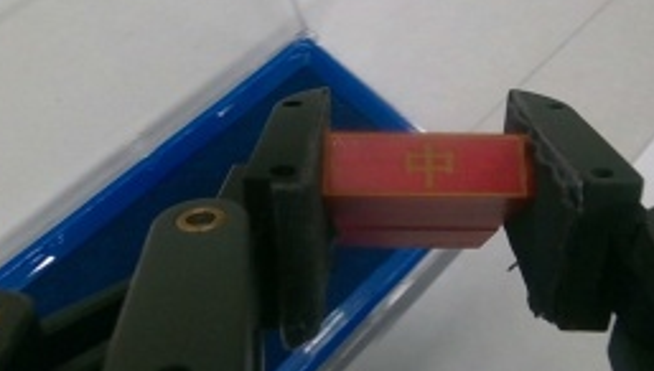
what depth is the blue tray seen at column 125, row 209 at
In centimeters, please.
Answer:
Around 17.1 cm.
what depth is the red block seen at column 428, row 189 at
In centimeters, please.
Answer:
Around 9.6 cm.
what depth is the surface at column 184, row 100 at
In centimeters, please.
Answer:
Around 20.3 cm.
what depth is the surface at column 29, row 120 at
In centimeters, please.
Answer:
Around 20.1 cm.
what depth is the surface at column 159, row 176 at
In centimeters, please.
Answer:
Around 17.4 cm.
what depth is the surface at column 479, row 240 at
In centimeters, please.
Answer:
Around 11.6 cm.
